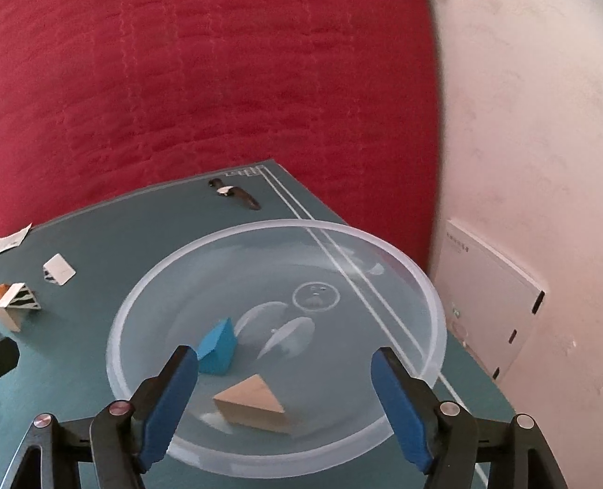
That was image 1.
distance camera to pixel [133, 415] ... 59 mm
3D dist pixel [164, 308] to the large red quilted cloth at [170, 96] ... 511 mm
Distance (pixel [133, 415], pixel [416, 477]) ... 134 mm
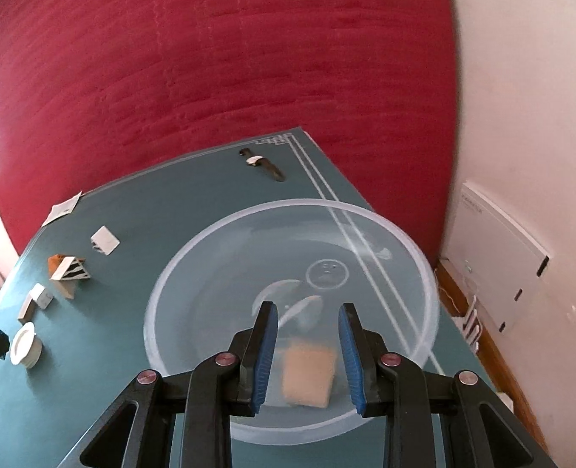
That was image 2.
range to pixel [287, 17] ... 448 mm
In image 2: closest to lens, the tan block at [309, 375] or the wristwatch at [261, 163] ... the tan block
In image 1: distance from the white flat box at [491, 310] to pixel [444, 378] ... 668 mm
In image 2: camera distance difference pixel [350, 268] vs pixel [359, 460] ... 122 mm
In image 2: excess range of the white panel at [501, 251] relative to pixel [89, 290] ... 304 mm
